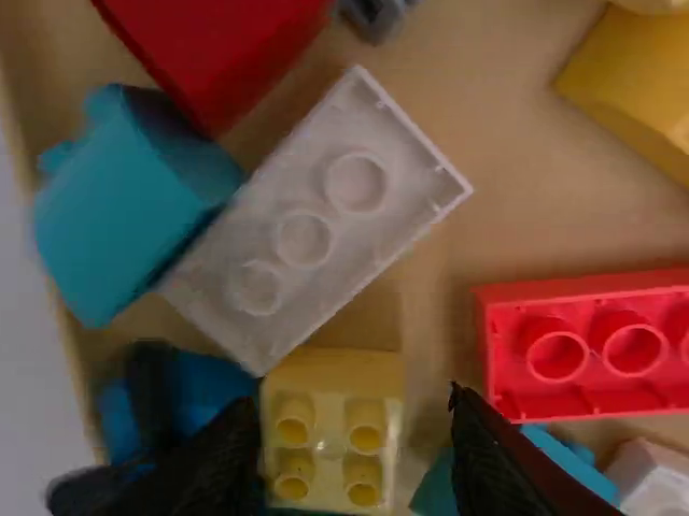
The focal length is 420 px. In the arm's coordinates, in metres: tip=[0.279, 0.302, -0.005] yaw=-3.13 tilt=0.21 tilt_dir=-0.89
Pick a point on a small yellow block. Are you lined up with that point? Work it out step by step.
Small yellow block: at (332, 417)
Where the gripper would land: (355, 414)
Error right in the image ≈ -0.004 m
Error up in the image ≈ 0.004 m
Image right, in the arm's axes = (cos(yaw), sin(yaw)) = (cos(-3.13), sin(-3.13)) = (-1.000, -0.012)
Image up, in the arm's axes = (-sin(yaw), cos(yaw)) = (0.012, -1.000)
Move = error right × image right + error up × image up = -0.004 × (-1.000, -0.012) + 0.004 × (0.012, -1.000) = (0.004, -0.004) m
Goal = tip + move = (0.279, 0.302) + (0.004, -0.004) = (0.283, 0.298) m
Distance to move = √(0.004² + (-0.004)²) = 0.006 m
Lined up (within 0.02 m)? 0.006 < 0.02, so yes
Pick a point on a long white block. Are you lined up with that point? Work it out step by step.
Long white block: at (323, 220)
Where the gripper would land: (355, 414)
Error right in the image ≈ -0.007 m
Error up in the image ≈ 0.043 m
Image right, in the arm's axes = (cos(yaw), sin(yaw)) = (cos(-3.13), sin(-3.13)) = (-1.000, -0.012)
Image up, in the arm's axes = (-sin(yaw), cos(yaw)) = (0.012, -1.000)
Move = error right × image right + error up × image up = -0.007 × (-1.000, -0.012) + 0.043 × (0.012, -1.000) = (0.008, -0.043) m
Goal = tip + move = (0.279, 0.302) + (0.008, -0.043) = (0.287, 0.259) m
Distance to move = √(0.008² + (-0.043)²) = 0.044 m
Lined up (within 0.02 m)? 0.044 ≥ 0.02, so no
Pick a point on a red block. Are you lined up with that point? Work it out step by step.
Red block: at (592, 344)
Where the gripper would land: (355, 414)
Error right in the image ≈ 0.052 m
Error up in the image ≈ 0.015 m
Image right, in the arm's axes = (cos(yaw), sin(yaw)) = (cos(-3.13), sin(-3.13)) = (-1.000, -0.012)
Image up, in the arm's axes = (-sin(yaw), cos(yaw)) = (0.012, -1.000)
Move = error right × image right + error up × image up = 0.052 × (-1.000, -0.012) + 0.015 × (0.012, -1.000) = (-0.052, -0.016) m
Goal = tip + move = (0.279, 0.302) + (-0.052, -0.016) = (0.227, 0.286) m
Distance to move = √((-0.052)² + (-0.016)²) = 0.054 m
Lined up (within 0.02 m)? 0.054 ≥ 0.02, so no
